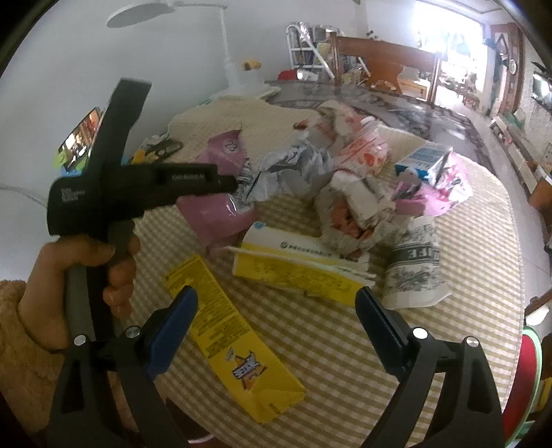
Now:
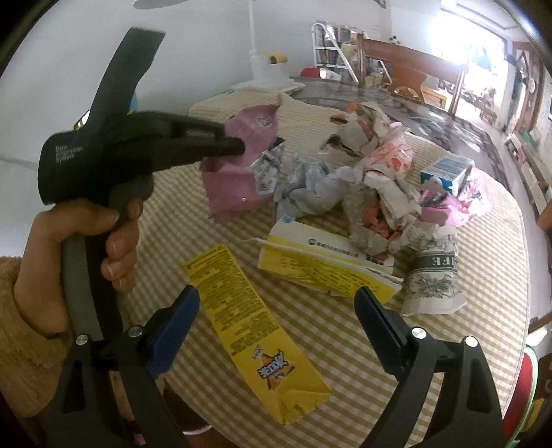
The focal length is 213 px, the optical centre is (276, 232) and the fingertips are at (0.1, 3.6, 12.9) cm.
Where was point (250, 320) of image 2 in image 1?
[222, 325]
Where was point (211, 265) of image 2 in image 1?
[186, 275]
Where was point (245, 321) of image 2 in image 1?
[218, 326]
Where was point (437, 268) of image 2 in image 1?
[413, 261]
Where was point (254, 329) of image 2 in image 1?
[226, 333]
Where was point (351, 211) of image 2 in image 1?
[322, 211]
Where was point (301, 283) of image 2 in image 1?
[276, 286]
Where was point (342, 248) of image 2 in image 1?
[314, 249]
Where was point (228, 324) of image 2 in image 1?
[203, 329]
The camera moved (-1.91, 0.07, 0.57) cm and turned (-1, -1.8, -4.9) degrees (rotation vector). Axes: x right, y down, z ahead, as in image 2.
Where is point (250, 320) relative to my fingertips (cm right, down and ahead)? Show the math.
Match in image 1: (222, 325)
Lens distortion: too large to triangulate
Depth by eye ≈ 11.7 cm
Right of the camera ≈ -1.5 cm
Down from the camera ≈ 5.2 cm
Offset = (right, down, depth) - fingertips = (-1.5, 5.2, 11.7) - (0.1, 3.6, 12.9) = (-1.6, 1.6, -1.2) cm
If I closed now, would that point be between the fingertips? maybe
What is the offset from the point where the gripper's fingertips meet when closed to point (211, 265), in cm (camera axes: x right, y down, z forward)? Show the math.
Match in image 1: (186, 275)
Lens distortion: too large to triangulate
Depth by eye ≈ 14.3 cm
Right of the camera ≈ -4.6 cm
Down from the camera ≈ 2.3 cm
Offset = (right, down, depth) - fingertips = (-4.6, 2.3, 14.3) - (0.1, 3.6, 12.9) = (-4.7, -1.3, 1.4) cm
If I closed now, would that point be between the fingertips? no
